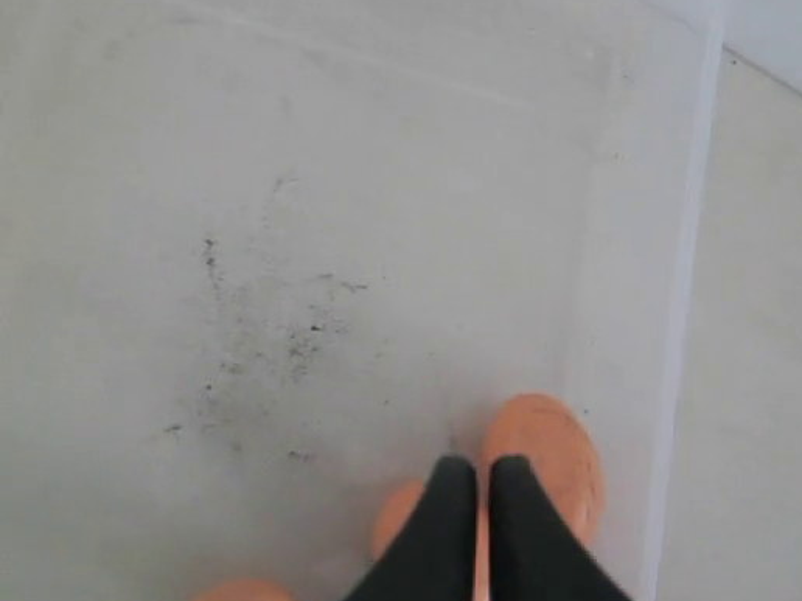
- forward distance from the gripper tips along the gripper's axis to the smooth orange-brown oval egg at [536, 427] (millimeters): 126
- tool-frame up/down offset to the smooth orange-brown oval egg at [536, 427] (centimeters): 5.6 down
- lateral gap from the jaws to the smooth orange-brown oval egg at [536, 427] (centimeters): 1.6 to the right
